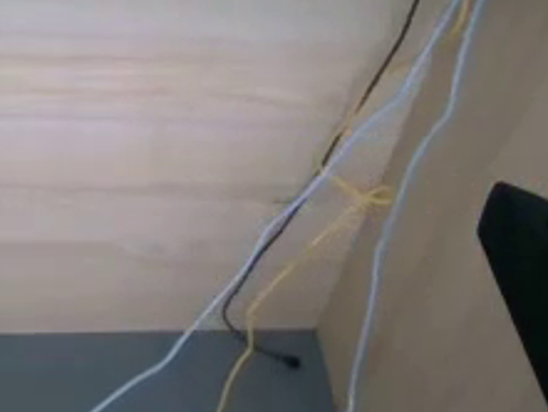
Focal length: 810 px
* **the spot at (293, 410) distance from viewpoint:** 49.8 inches
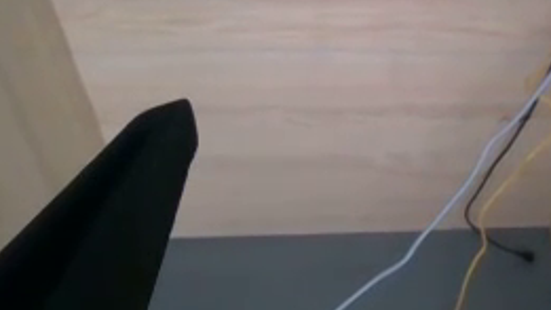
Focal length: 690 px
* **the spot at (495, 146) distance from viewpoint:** 43.4 inches
